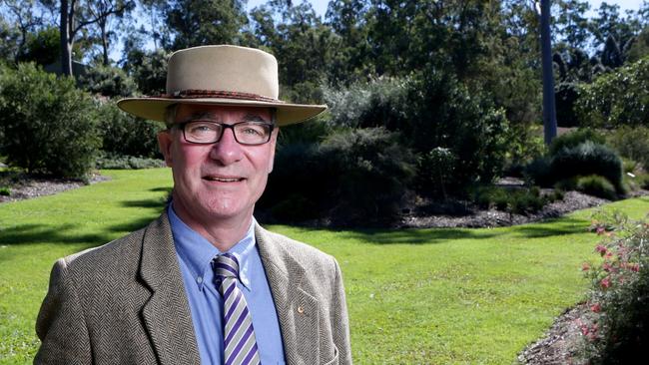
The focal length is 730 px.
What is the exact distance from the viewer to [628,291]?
5215 millimetres

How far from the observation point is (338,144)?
593 inches

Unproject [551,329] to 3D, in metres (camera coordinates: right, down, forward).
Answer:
(2.22, 1.44, 7.12)

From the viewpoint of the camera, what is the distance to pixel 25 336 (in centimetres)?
680

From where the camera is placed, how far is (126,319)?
76.4 inches

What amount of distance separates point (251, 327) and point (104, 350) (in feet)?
1.29

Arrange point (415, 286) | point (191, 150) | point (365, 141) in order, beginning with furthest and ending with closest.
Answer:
point (365, 141), point (415, 286), point (191, 150)

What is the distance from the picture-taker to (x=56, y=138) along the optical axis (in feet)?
62.5

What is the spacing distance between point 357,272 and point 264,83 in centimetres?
751

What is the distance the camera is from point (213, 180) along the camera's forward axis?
2.12 metres

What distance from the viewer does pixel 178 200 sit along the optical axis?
2168 mm

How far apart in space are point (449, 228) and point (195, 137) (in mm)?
12101

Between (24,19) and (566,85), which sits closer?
(566,85)

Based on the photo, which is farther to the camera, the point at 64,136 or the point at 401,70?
the point at 401,70

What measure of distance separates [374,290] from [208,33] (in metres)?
46.3

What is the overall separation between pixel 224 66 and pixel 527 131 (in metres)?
26.4

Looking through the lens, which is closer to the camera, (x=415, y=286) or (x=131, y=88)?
(x=415, y=286)

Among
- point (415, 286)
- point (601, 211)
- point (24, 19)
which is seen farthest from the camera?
point (24, 19)

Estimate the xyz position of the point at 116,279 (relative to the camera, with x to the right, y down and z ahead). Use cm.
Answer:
(-57, 27, 199)

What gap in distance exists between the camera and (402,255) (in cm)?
1082

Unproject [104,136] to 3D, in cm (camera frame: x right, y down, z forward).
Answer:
(-842, -178, 2789)

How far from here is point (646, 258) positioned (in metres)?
5.21

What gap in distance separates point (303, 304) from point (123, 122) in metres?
27.2
